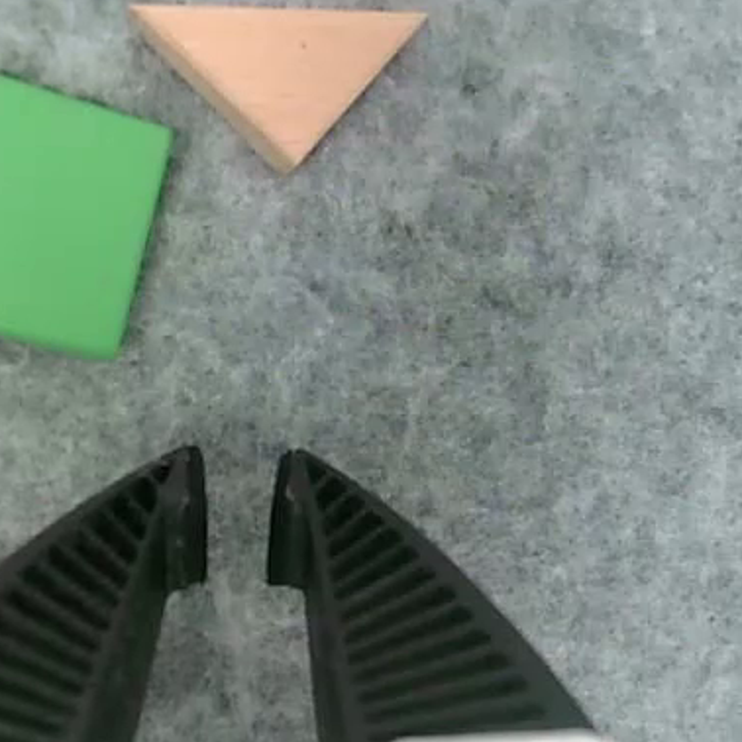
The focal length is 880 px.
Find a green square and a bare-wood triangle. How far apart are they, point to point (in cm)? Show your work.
Green square: at (16, 209), depth ≈ 12.0 cm
Bare-wood triangle: at (279, 61), depth ≈ 13.3 cm
Offset across the image ≈ 4.3 cm
Depth offset = 13.3 − 12.0 = 1.3 cm
Total distance = √(offset across the image² + depth offset²) = √(4.3² + 1.3²) = 4.5 cm
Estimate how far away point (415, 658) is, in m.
0.088
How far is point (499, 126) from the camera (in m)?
0.150
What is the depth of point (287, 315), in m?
0.138
